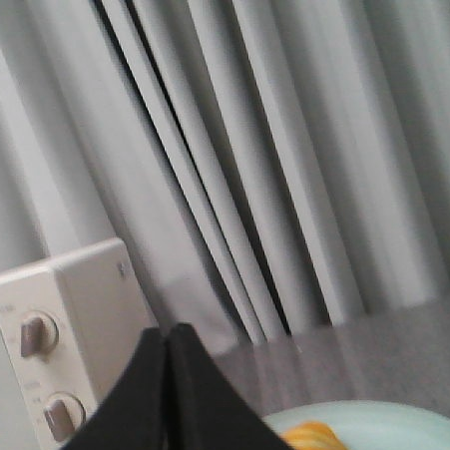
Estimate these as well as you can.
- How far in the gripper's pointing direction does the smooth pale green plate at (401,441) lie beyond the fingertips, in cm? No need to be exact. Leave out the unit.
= 17
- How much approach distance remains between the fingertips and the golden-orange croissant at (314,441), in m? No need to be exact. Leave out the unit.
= 0.15
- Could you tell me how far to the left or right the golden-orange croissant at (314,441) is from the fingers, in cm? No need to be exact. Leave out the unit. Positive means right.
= 9
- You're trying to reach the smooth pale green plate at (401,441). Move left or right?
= right
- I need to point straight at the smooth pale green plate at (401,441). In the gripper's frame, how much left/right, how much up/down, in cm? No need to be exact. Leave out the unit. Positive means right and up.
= [16, -19]
